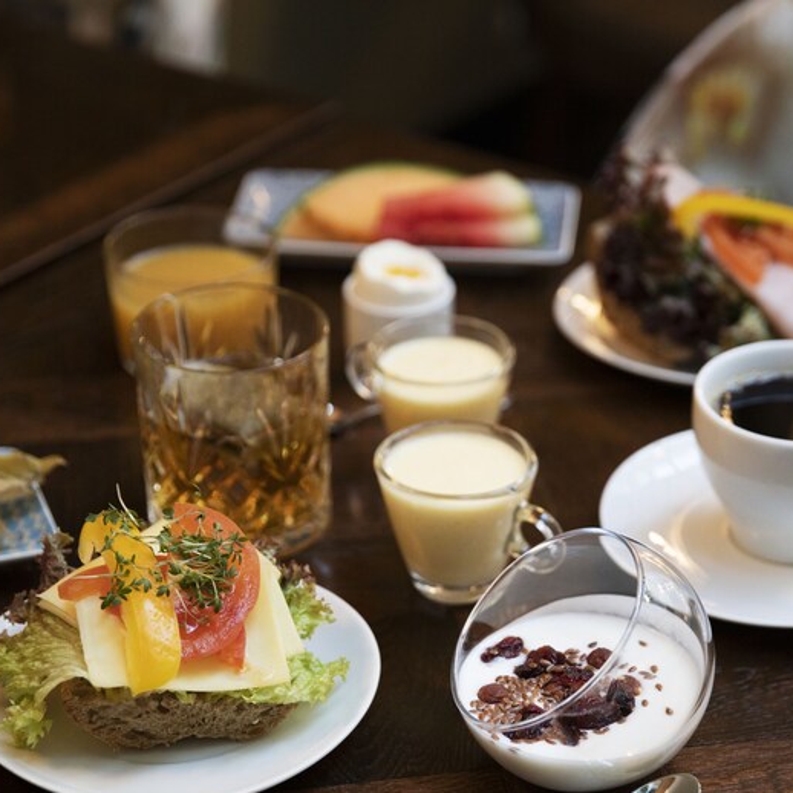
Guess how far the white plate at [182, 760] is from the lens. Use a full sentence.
The distance between the camera and the white plate at [182, 760] comes out to 89.1 centimeters.
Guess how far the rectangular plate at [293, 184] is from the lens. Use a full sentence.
The distance between the camera and the rectangular plate at [293, 184] comes out to 131.9 centimeters.
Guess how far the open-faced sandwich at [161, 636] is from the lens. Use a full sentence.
The distance between the camera and the open-faced sandwich at [161, 636] comes out to 86.9 centimeters.
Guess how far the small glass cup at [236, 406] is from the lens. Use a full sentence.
The distance between the camera and the small glass cup at [236, 406] comes out to 101.2 centimeters.
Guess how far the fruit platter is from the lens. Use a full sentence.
The distance between the camera and the fruit platter comes out to 125.7 centimeters.
